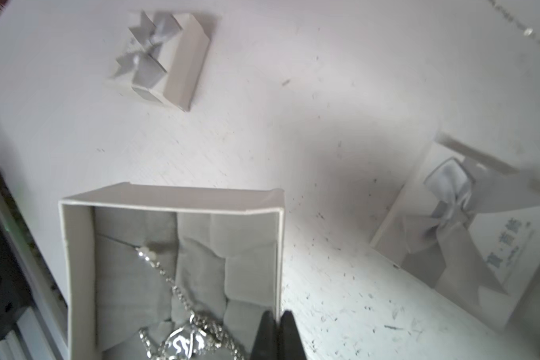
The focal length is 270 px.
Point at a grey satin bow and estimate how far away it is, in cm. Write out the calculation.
Pixel: (140, 62)
Edges: (135, 84), (159, 13)
Size in pixels = sqrt((159 - 135)^2 + (84 - 13)^2) = 75 px
True size: about 6.3 cm
Depth = focal length * true size / size in pixels = 270 * 6.3 / 75 = 22.7 cm
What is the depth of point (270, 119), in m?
0.228
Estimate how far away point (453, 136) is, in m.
0.185
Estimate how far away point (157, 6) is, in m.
0.294
